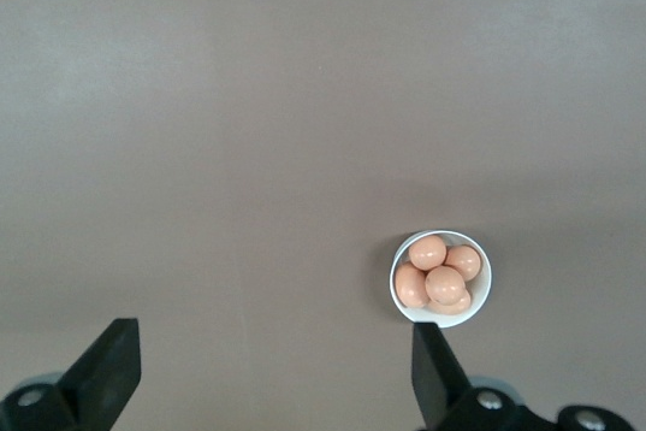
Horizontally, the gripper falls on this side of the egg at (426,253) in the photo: left
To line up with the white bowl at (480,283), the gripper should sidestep right.
